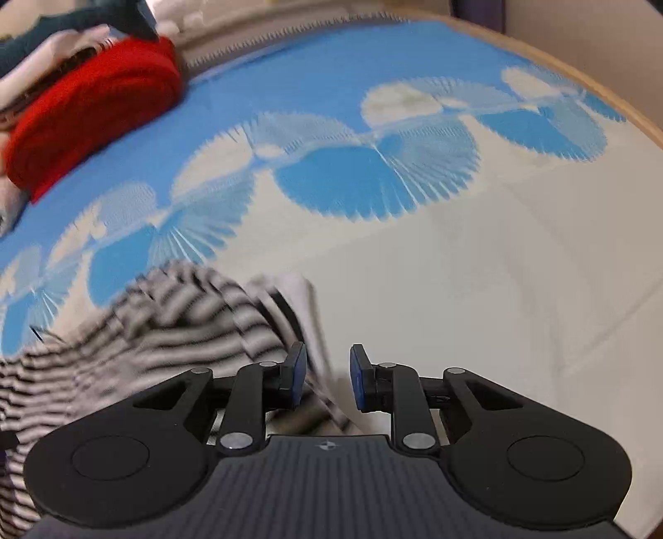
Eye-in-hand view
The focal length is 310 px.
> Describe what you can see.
A black gripper is over a surface covered with a blue and white shell-like pattern, with a striped cloth nearby and a pile of folded fabrics, including a red one, at the upper left.
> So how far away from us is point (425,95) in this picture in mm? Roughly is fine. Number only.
411
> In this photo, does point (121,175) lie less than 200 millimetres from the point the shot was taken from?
no
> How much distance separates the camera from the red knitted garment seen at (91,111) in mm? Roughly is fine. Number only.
498
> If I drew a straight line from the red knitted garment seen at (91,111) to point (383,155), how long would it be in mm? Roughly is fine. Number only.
711
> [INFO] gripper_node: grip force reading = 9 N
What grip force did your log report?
The log reported a grip force of 9 N.
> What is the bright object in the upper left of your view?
It is a folded piece of red fabric with a knitted look.
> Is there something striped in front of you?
Yes, there is a black and white striped cloth on the left.
